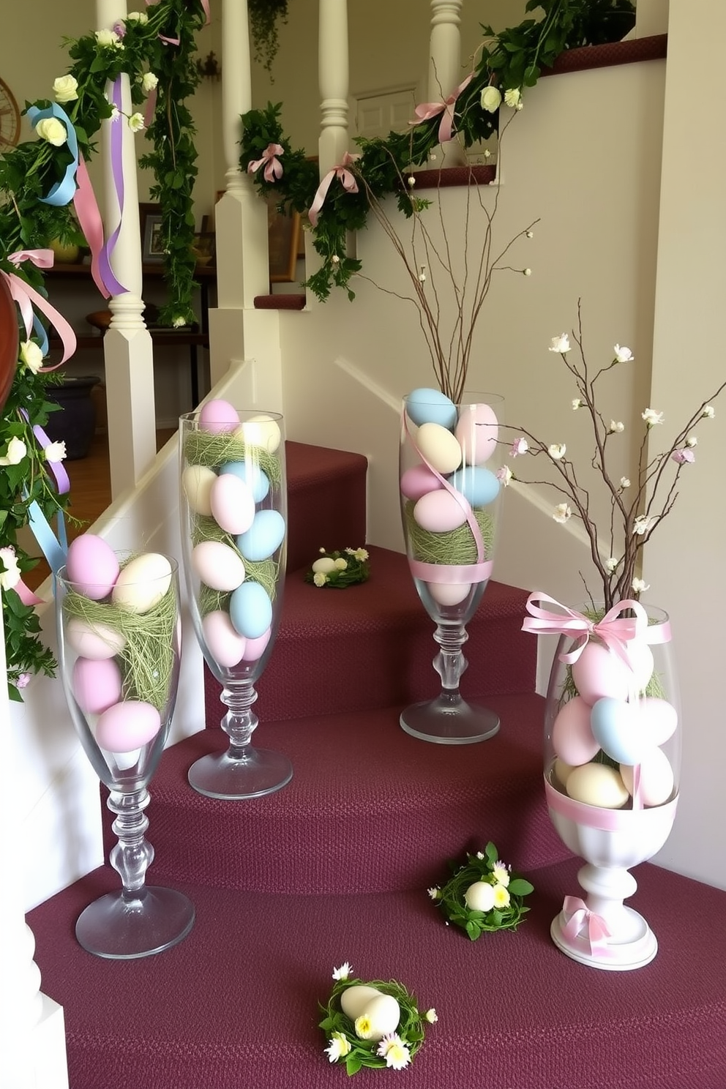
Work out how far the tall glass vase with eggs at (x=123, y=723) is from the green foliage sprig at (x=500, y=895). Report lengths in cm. Best guess: 54.5 cm.
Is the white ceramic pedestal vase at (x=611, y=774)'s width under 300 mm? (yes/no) Yes.
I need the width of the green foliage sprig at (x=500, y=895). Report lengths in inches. I'd put it at 5.4 in.
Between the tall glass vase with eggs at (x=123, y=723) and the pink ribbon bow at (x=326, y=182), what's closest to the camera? the tall glass vase with eggs
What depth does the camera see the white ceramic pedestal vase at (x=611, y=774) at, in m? Approximately 1.770 m.
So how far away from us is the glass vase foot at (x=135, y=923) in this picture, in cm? Roughly 184.7 cm from the viewpoint.
